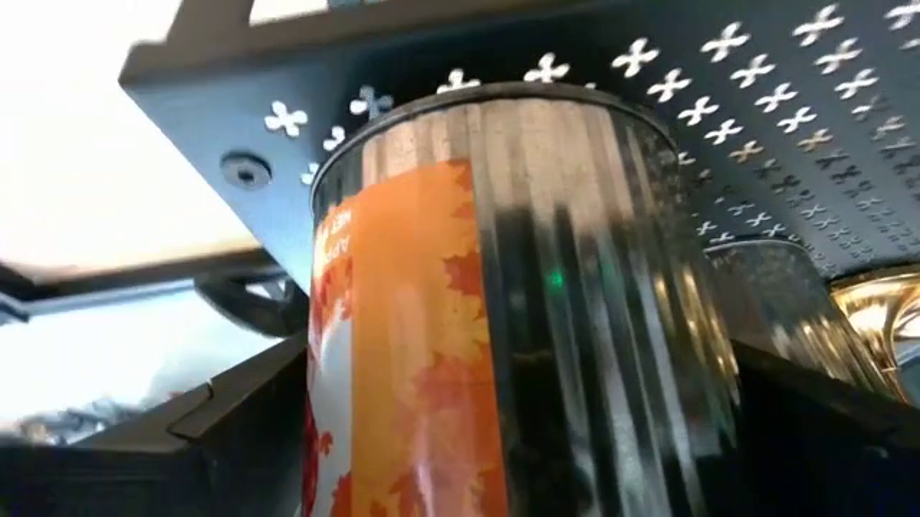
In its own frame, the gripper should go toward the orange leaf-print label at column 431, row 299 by 1.5 cm left and 2.9 cm up.
